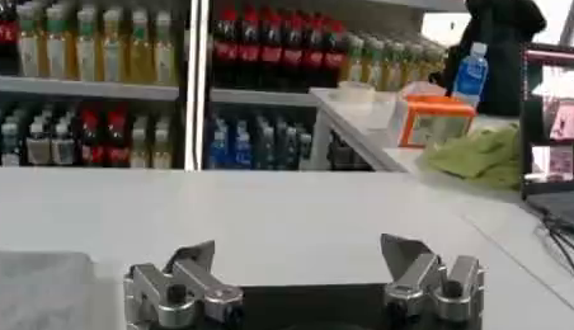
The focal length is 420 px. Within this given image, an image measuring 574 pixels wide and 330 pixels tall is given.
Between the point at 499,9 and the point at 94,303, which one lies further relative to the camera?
the point at 499,9

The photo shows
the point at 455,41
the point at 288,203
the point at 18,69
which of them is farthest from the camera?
the point at 455,41

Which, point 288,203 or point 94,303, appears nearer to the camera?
point 94,303

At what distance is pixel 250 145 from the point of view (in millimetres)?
1449

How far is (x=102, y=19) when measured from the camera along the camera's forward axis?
124.2 centimetres

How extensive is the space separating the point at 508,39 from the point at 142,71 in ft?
3.621

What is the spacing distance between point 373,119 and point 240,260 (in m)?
0.672

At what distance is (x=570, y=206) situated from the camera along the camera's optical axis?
25.29 inches

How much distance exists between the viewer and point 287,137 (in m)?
1.451

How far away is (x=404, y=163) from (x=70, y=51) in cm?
100.0

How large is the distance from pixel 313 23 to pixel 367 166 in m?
0.552

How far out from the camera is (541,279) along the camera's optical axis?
47.0 centimetres

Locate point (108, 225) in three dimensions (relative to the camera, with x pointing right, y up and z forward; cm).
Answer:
(-19.5, -6.6, 46.1)

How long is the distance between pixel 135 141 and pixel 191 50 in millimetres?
366

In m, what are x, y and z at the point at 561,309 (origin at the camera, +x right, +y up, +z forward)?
(0.282, -0.148, 0.426)

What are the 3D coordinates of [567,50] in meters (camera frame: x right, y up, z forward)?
(0.473, 0.194, 0.697)

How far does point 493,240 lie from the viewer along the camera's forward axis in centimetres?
53.9

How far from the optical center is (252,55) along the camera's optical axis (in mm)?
1329

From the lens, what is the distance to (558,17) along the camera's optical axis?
228.2 cm

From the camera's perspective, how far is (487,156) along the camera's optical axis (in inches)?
28.37

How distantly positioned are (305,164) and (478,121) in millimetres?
594

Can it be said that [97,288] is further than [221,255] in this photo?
No

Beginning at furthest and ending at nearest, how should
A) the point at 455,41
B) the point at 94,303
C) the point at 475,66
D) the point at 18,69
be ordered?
the point at 455,41 > the point at 18,69 > the point at 475,66 > the point at 94,303
